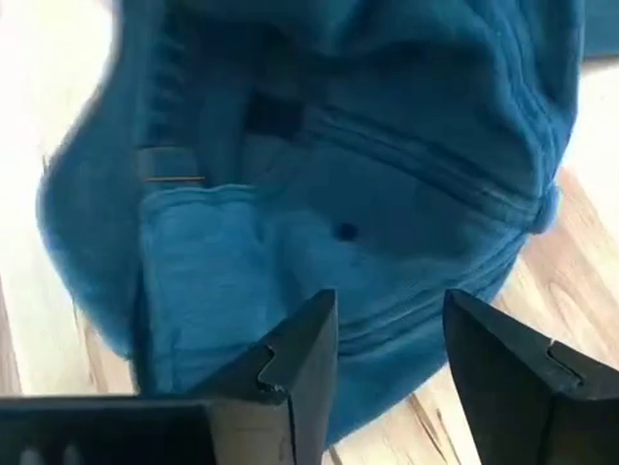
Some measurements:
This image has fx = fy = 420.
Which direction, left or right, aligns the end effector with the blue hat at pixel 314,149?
Left
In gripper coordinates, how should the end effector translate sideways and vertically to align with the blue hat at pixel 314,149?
Left 0.029 meters, then up 0.027 meters
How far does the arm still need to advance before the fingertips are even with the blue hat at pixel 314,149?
About 0.085 meters
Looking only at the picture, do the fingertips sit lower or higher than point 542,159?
Lower
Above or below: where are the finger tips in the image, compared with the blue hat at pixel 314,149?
Below
